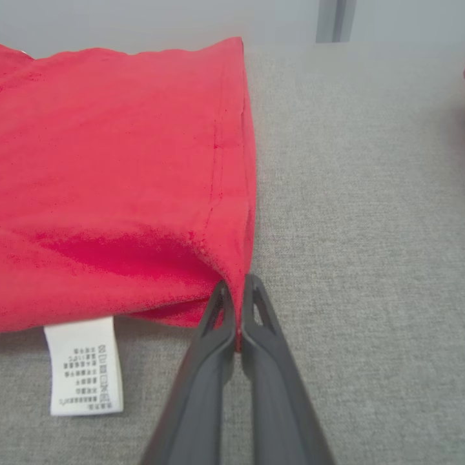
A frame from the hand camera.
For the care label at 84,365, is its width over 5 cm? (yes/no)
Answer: No
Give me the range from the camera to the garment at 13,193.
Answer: 16.5 cm
